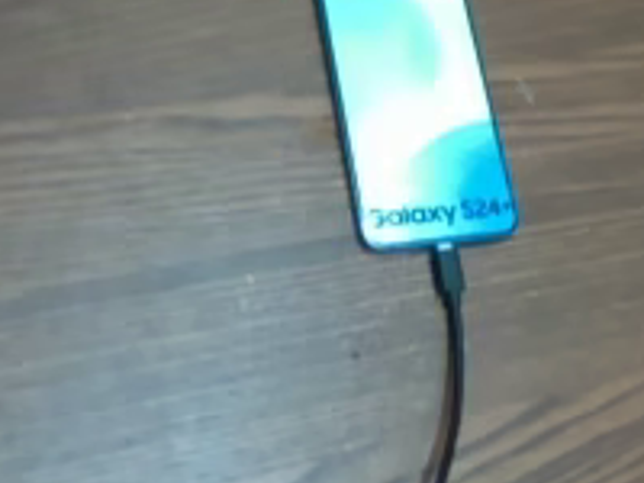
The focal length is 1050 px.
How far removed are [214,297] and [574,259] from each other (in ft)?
0.56

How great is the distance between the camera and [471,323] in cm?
46.5

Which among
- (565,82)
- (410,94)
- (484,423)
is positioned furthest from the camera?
(565,82)

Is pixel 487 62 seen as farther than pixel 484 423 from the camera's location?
Yes

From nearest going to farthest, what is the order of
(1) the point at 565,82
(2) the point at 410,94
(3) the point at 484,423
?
(3) the point at 484,423 → (2) the point at 410,94 → (1) the point at 565,82

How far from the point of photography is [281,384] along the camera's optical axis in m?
0.44

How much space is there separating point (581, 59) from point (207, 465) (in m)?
0.27

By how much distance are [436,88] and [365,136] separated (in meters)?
0.04

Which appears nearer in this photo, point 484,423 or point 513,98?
point 484,423

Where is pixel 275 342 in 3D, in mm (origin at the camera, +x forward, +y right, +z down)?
(443, -18, 41)

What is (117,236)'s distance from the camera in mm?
443

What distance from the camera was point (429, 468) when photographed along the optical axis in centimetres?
44.0

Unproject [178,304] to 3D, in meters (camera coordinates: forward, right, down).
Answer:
(0.439, -0.057, 0.025)

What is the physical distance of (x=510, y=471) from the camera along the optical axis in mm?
447

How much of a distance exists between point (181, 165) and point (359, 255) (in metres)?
0.09

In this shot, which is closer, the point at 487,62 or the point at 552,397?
the point at 552,397

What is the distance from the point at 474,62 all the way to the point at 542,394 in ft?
0.53

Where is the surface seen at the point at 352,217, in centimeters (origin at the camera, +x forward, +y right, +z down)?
(46.9, 1.5, -1.1)

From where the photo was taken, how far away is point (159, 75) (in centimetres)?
47.1

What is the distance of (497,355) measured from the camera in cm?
46.3

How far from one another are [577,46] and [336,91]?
13.8 cm

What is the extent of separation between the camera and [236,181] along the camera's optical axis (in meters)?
0.46

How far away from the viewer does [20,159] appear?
444 mm
